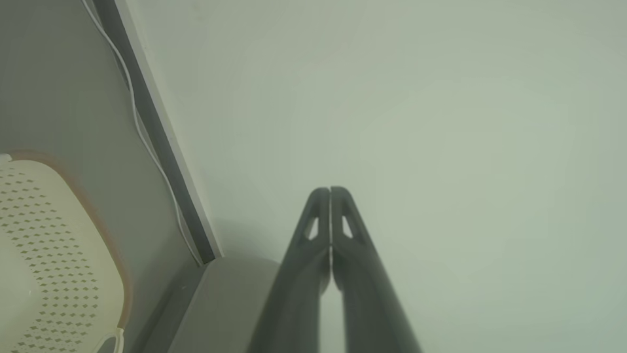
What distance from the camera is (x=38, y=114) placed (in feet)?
1.793

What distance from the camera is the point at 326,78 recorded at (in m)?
0.703

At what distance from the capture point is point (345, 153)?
79.5 cm

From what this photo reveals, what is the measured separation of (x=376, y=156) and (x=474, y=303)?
2.018 feet

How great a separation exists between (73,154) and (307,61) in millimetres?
488

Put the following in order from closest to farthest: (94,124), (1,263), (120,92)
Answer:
(1,263)
(94,124)
(120,92)

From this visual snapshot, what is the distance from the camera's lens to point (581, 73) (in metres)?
0.618

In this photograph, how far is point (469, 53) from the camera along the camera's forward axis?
0.633 m

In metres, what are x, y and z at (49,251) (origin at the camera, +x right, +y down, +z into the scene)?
(-0.389, 0.111, 0.485)

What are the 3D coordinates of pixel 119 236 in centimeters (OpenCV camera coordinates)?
(-41.2, 12.8, 70.5)

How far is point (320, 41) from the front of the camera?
665mm

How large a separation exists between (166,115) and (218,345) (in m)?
0.537

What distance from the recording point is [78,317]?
495 millimetres

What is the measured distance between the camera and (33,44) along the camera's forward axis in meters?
0.543

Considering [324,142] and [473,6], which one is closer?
[473,6]

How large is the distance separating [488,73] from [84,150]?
833mm

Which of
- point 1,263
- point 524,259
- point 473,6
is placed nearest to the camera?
point 1,263

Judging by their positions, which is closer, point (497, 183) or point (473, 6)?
point (473, 6)

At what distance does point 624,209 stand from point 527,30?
1.820ft

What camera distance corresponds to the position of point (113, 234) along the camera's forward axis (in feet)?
2.277

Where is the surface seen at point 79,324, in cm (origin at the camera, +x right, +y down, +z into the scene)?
(-35.0, 22.2, 49.1)

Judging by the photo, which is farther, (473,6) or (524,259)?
(524,259)

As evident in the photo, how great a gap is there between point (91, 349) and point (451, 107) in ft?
2.550
